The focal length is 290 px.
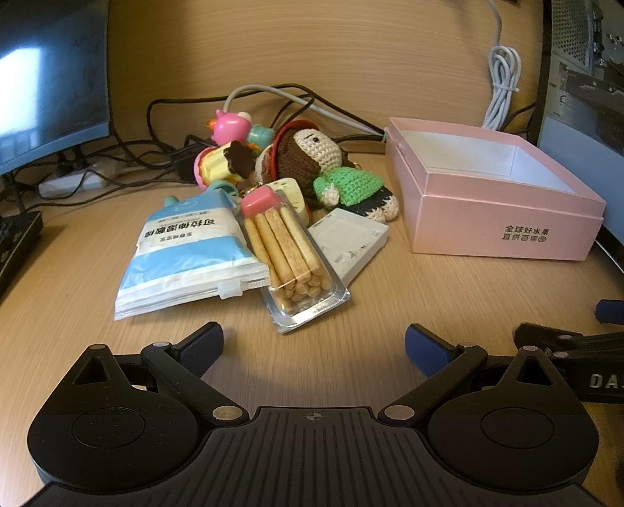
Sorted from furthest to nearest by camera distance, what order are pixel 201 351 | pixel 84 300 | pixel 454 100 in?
pixel 454 100, pixel 84 300, pixel 201 351

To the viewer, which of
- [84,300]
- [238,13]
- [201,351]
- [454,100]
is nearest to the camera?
[201,351]

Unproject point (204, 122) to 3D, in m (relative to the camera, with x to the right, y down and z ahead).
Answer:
(-0.154, -0.190, 0.358)

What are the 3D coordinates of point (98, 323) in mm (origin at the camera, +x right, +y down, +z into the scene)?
(-147, 45, 154)

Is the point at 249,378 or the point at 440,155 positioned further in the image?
the point at 440,155

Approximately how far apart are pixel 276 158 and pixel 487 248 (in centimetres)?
19.6

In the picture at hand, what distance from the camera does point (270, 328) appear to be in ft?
0.53

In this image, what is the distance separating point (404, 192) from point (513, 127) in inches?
11.06

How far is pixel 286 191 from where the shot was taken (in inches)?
9.00

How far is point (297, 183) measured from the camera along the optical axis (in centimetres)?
24.0

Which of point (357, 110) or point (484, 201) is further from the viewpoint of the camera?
point (357, 110)

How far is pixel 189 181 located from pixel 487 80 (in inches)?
17.21

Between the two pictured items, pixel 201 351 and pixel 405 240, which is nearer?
pixel 201 351

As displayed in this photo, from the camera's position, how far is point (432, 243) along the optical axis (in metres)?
0.21

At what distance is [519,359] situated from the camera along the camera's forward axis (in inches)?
2.93

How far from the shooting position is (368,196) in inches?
9.00

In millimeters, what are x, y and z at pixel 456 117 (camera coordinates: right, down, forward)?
(209, -207, 357)

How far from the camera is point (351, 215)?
0.730 feet

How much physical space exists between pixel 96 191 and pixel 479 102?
57.1cm

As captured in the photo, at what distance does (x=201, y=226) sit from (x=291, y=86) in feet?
0.86

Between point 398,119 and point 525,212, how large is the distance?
0.664 feet

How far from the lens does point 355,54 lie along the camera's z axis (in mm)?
310

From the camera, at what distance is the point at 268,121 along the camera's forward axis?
367 mm
